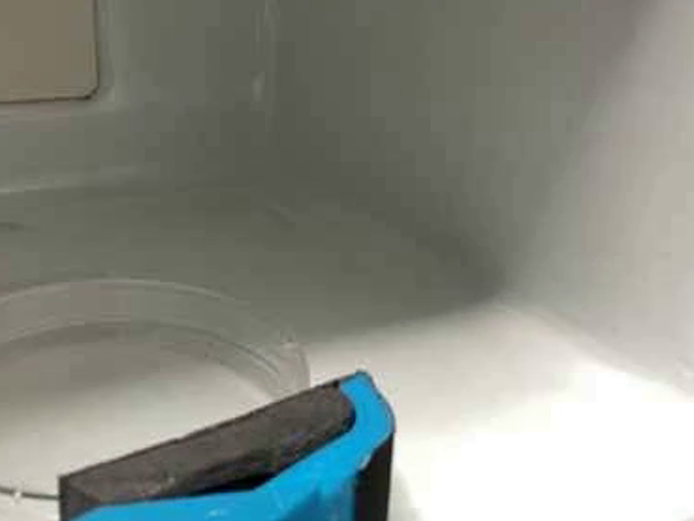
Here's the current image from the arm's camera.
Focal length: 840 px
point <215, 153> distance from viewpoint ... 40.9 centimetres
point <245, 42> distance from viewpoint ... 39.7 centimetres
point <166, 175> distance from viewpoint ... 39.9 centimetres
point <538, 78> distance from viewpoint ... 26.2 centimetres
point <666, 249> distance from viewpoint ... 23.4 centimetres
point <356, 143> distance from viewpoint ... 35.2 centimetres
point <181, 221> distance from viewpoint ... 34.5 centimetres
